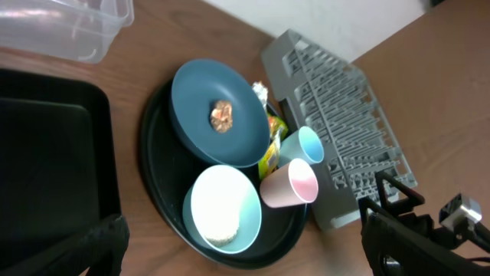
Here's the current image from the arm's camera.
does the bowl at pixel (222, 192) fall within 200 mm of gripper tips nope
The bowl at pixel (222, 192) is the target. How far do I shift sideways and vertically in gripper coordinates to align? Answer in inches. left: 1.5; down: 6.9
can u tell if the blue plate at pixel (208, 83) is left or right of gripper left
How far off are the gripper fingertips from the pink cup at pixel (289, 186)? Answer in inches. 11.9
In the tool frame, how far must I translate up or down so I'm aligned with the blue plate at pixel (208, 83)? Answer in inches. down: 1.6
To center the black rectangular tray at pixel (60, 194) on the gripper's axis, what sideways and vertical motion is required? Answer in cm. left: 19.8; down: 9.6
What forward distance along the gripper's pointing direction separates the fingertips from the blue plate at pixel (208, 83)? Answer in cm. 38.9
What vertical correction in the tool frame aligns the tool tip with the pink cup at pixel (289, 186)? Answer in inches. down: 6.5
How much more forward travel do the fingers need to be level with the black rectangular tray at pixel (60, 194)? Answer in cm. 13.7
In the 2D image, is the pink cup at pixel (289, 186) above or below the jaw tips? above
